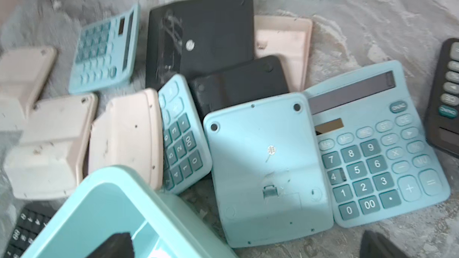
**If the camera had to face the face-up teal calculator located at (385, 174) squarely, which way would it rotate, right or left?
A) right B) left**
A

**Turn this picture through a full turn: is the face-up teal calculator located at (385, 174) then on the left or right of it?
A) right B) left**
A

